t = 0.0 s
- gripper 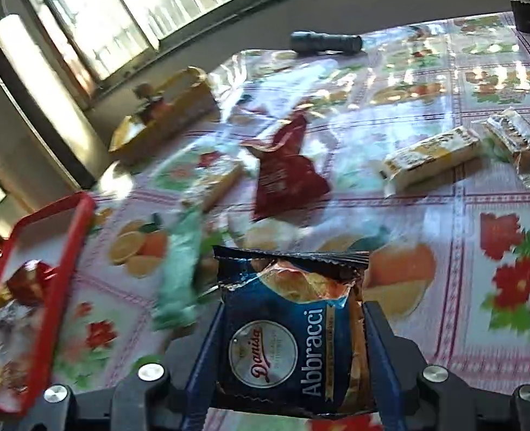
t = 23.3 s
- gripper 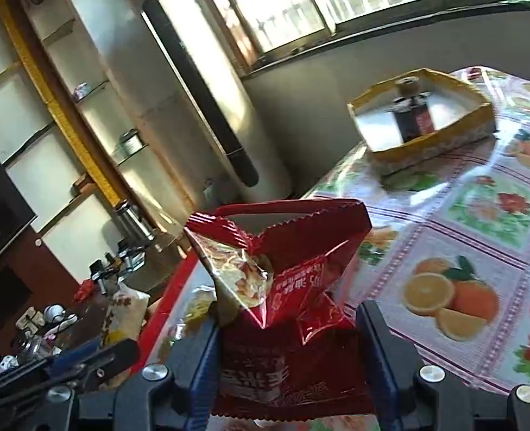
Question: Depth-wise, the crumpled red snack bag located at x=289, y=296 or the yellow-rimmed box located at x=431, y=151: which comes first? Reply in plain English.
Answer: The crumpled red snack bag is closer to the camera.

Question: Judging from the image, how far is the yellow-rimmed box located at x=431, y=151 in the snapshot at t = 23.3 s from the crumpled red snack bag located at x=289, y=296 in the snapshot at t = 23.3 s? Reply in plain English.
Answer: 35.5 centimetres or so.

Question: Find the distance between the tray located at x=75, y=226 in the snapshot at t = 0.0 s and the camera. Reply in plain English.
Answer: Somewhere near 35.6 centimetres.

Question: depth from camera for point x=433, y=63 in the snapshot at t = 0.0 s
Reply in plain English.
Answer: The camera is 37.6 centimetres from point x=433, y=63 in the snapshot at t = 0.0 s.

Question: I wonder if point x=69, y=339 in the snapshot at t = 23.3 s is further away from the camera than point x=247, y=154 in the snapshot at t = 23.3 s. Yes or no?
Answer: no

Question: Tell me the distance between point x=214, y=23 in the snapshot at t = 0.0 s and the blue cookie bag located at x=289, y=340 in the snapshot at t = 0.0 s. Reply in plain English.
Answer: Roughly 158.2 centimetres.

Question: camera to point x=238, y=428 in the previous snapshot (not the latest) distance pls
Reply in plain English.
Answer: It's 16.8 centimetres away.

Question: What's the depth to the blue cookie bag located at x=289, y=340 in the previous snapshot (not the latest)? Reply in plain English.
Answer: 9.5 centimetres from the camera.

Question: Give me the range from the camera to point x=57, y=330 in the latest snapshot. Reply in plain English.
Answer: 157.6 centimetres, roughly.

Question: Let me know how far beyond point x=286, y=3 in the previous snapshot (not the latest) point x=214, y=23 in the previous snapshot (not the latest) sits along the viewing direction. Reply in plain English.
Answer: by 23.4 centimetres

